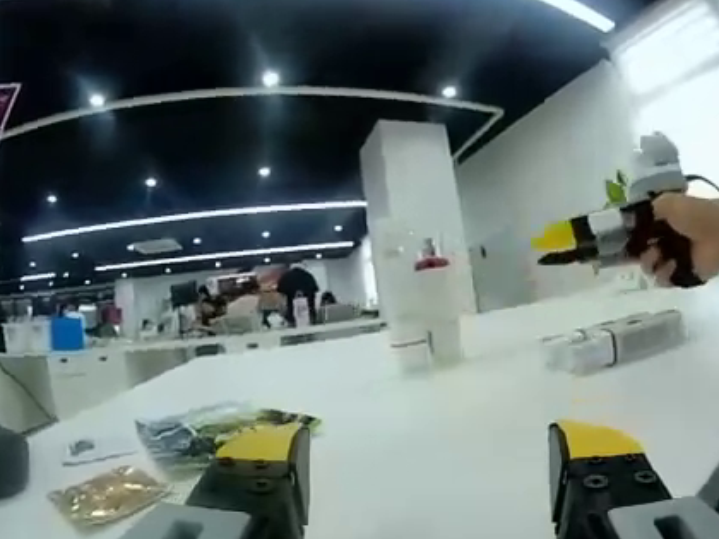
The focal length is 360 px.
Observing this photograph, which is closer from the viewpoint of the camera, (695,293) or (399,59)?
(695,293)

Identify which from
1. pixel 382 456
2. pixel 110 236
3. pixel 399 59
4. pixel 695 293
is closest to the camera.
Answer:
pixel 382 456

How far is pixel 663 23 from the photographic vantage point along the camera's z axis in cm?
143.8

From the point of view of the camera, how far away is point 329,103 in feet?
9.994

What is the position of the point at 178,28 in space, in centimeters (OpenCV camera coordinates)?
(-133.8, -160.9, 186.5)

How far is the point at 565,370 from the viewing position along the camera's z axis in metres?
0.253

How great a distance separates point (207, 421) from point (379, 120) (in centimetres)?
347.4

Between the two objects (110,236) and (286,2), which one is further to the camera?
(110,236)

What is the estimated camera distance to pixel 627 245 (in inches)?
11.06

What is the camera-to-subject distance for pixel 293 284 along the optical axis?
146.22 inches

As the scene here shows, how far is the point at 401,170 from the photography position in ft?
10.247

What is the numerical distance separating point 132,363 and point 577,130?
396.9 cm

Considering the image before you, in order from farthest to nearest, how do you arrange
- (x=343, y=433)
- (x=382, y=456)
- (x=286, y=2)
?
(x=286, y=2) > (x=343, y=433) > (x=382, y=456)

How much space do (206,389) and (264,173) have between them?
4.054m

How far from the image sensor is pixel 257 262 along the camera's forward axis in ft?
18.802

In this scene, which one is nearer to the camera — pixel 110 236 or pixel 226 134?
pixel 226 134

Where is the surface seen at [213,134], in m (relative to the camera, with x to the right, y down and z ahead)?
(-1.503, -1.305, 3.229)

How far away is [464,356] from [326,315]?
3.182 meters

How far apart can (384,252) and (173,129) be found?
3.447m

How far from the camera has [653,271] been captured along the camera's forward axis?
0.273 m

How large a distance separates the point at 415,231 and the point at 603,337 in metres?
0.257

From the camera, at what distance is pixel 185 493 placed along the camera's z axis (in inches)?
5.14

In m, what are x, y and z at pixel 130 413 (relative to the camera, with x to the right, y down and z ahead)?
(-0.234, 0.141, 0.288)
